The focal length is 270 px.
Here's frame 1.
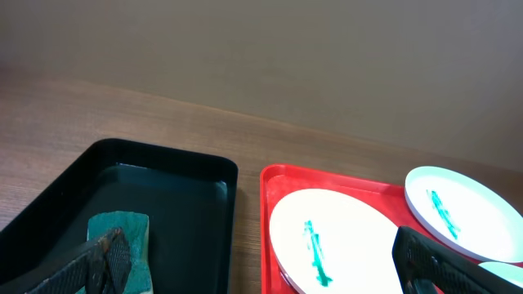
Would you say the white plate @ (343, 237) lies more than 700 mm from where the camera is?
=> no
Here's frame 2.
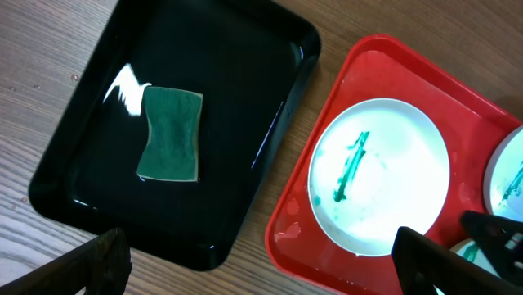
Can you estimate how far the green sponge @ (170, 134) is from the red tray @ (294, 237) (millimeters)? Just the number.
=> 185
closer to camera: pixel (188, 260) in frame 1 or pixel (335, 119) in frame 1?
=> pixel (188, 260) in frame 1
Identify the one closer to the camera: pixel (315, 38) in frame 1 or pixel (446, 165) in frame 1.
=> pixel (315, 38) in frame 1
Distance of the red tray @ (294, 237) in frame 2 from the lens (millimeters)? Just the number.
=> 315
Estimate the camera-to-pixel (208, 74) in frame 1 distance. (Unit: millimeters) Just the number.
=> 558
